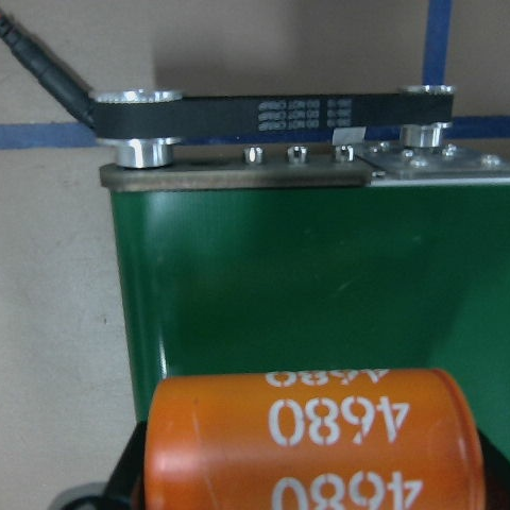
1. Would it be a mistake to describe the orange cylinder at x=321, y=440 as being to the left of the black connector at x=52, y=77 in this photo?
yes
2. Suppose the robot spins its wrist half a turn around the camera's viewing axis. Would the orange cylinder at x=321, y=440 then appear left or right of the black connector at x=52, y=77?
left
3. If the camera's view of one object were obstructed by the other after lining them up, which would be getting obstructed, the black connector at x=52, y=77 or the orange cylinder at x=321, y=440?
the black connector
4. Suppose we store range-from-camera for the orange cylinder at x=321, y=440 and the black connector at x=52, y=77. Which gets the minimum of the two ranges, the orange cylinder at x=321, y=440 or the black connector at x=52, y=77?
the orange cylinder
